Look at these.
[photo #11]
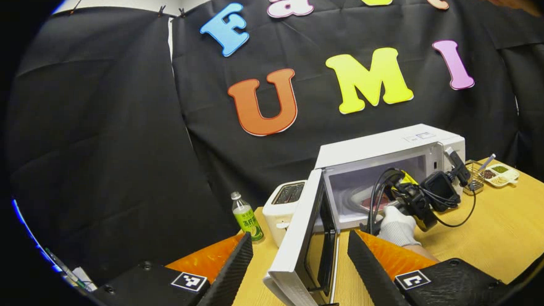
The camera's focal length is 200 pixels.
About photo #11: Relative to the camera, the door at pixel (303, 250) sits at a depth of 20 cm.
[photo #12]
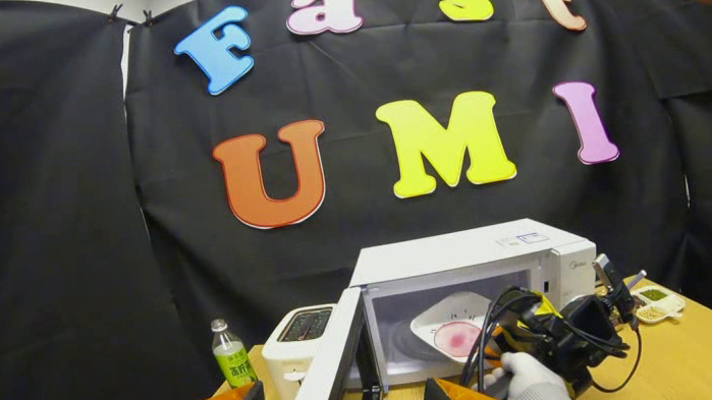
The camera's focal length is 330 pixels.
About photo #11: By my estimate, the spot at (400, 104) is 69 cm from the camera.
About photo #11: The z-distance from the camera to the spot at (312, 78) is 76 cm.
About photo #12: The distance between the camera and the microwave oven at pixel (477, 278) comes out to 44 cm.
